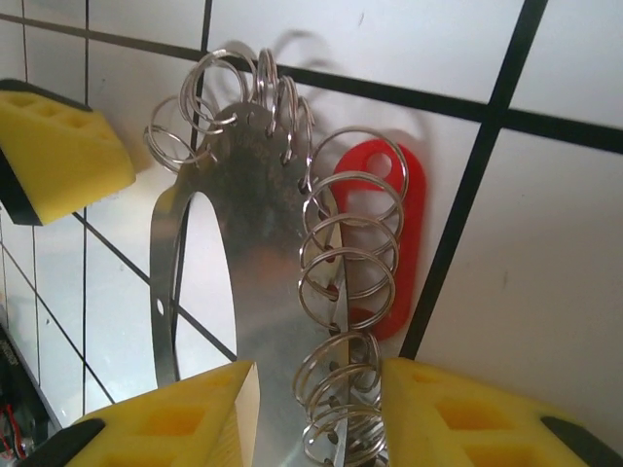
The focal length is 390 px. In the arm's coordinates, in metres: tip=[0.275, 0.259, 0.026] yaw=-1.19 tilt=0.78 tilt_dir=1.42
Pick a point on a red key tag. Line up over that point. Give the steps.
Red key tag: at (357, 158)
Spot straight below the gripper: (345, 365)
Offset right in the image ≈ 0.002 m
Offset up in the image ≈ 0.054 m
Image right, in the arm's axes = (cos(yaw), sin(yaw)) = (cos(-1.19), sin(-1.19)) = (0.372, -0.928)
Image up, in the arm's axes = (-sin(yaw), cos(yaw)) = (0.928, 0.372)
Move = offset right × image right + offset up × image up = 0.002 × (0.372, -0.928) + 0.054 × (0.928, 0.372) = (0.051, 0.018) m
New position = tip + move = (0.275, 0.259) + (0.051, 0.018) = (0.326, 0.277) m
Distance to move = √(0.051² + 0.018²) = 0.054 m
Lined up to begin with (within 0.02 m)? 0.054 ≥ 0.02, so no
